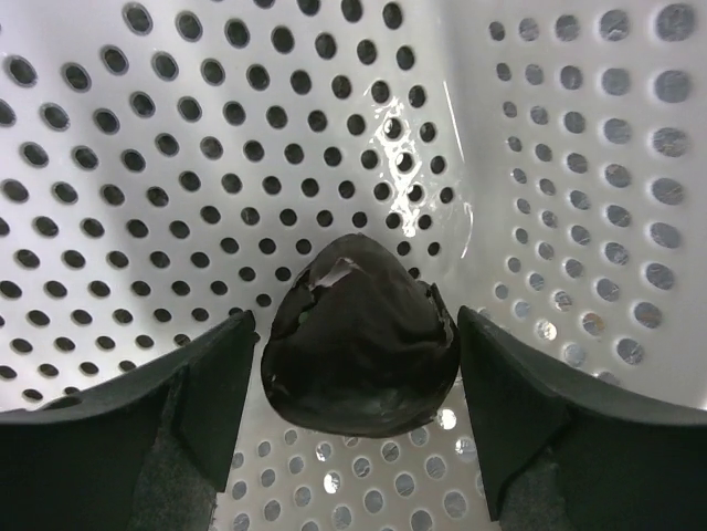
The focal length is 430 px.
Operator: Determine whether pixel (358, 498) is positioned farther from the camera than pixel (159, 386).
Robot: Yes
Operator: How far does the camera sit from pixel (682, 49)? Roughly is fine. Don't use digits.
Robot: Eight centimetres
Operator: How far would I have to move to get from pixel (149, 264) to pixel (552, 489) in a straight line? Roughly is fine. Don't use digits.
Robot: Thirteen centimetres
